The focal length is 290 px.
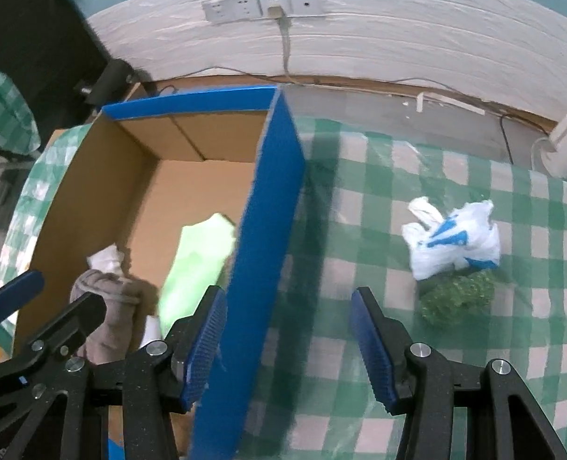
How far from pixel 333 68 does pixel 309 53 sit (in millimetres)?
88

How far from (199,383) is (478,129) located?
0.916 meters

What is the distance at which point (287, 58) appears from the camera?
0.767 m

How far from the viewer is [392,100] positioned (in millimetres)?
760

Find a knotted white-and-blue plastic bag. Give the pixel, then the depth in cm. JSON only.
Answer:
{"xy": [454, 237], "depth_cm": 20.9}

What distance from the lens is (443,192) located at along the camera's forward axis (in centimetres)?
26.2

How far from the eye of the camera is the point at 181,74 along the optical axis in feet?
3.003

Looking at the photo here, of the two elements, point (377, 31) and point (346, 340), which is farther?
point (377, 31)

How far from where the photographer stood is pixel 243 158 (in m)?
0.309

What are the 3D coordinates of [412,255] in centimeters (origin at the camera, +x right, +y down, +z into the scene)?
(10.9, 2.2, 22.7)

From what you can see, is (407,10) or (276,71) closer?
(407,10)

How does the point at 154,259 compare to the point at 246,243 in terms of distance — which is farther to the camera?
the point at 154,259

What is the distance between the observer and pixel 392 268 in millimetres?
250

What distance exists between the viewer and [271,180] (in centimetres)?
19.3

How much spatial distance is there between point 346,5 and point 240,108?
23.07 inches

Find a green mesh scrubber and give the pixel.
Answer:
[459,298]

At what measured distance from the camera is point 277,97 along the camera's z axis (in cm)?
19.0

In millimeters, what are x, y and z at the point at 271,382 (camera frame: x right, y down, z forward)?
(-11, 132, 226)

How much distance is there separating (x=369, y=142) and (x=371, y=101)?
595 millimetres
